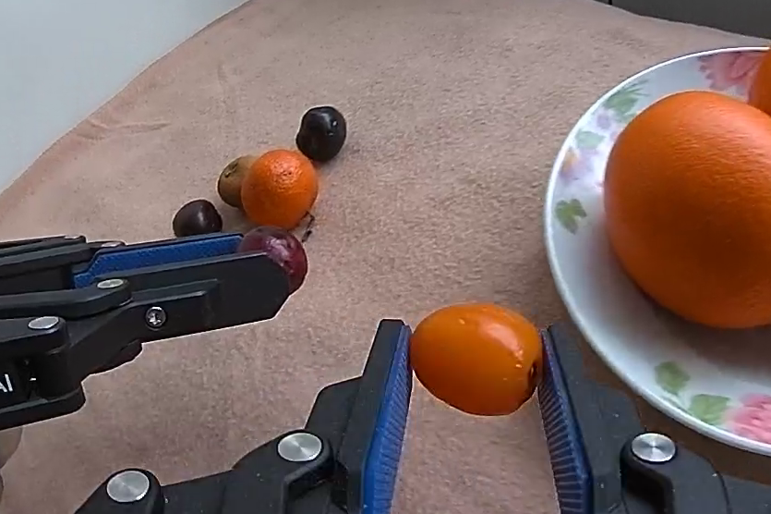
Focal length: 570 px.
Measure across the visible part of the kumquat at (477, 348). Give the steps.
Actual size ~ 2.4 cm
Opposite edges: (477, 303), (477, 416)
Size in the image = 416 - 303 = 113 px
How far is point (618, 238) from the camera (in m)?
0.164
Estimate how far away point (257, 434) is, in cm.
17.5
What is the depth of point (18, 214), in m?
0.313
